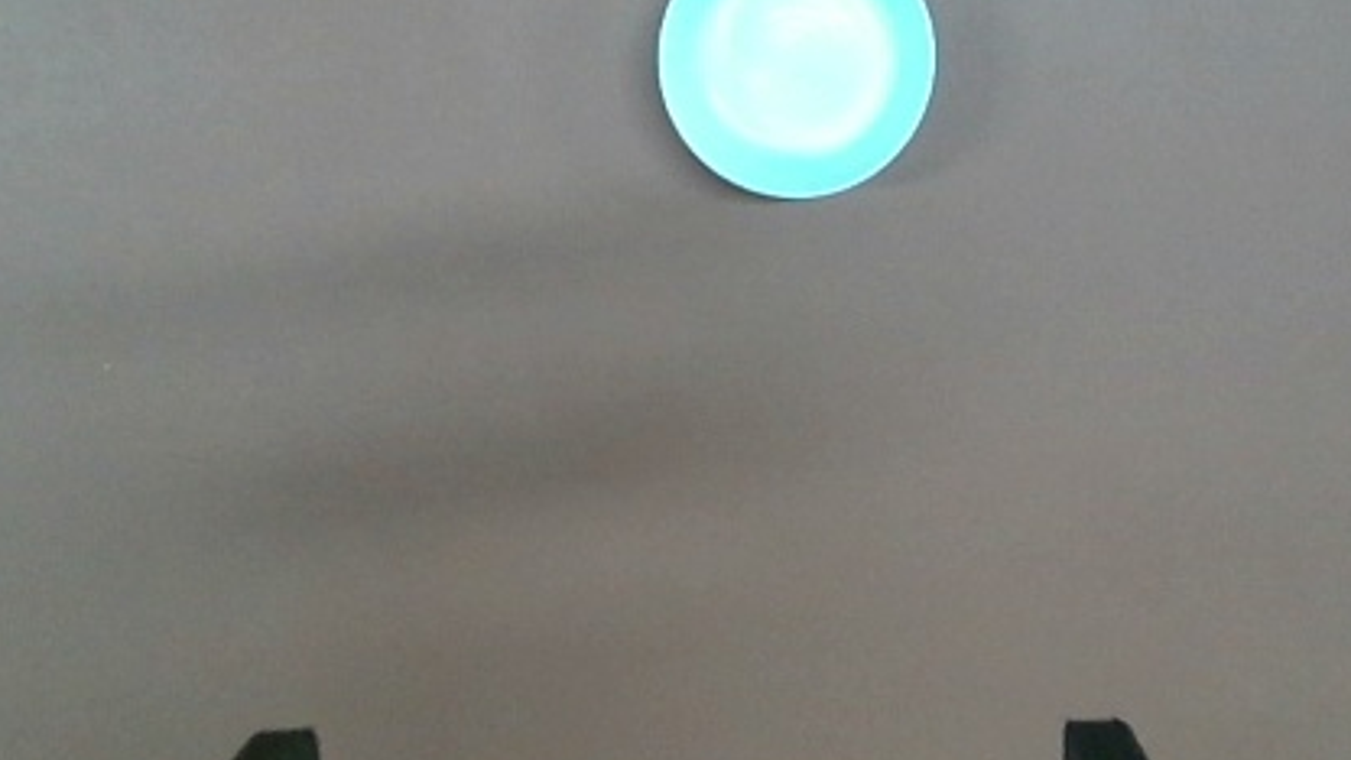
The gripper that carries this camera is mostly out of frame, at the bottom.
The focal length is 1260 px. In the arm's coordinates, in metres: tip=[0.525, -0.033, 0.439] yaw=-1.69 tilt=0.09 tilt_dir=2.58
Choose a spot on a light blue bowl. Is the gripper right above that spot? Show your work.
Light blue bowl: at (794, 69)
Spot straight below the gripper: (780, 231)
Error right in the image ≈ 0.007 m
Error up in the image ≈ 0.076 m
Image right, in the arm's axes = (cos(yaw), sin(yaw)) = (cos(-1.69), sin(-1.69)) = (-0.119, -0.993)
Image up, in the arm's axes = (-sin(yaw), cos(yaw)) = (0.993, -0.119)
Move = error right * image right + error up * image up = 0.007 * (-0.119, -0.993) + 0.076 * (0.993, -0.119) = (0.075, -0.016) m
New position = tip + move = (0.525, -0.033) + (0.075, -0.016) = (0.600, -0.049) m
Distance to move = sqrt(0.075^2 + (-0.016)^2) = 0.077 m
Lined up (within 0.02 m)? 0.077 >= 0.02, so no
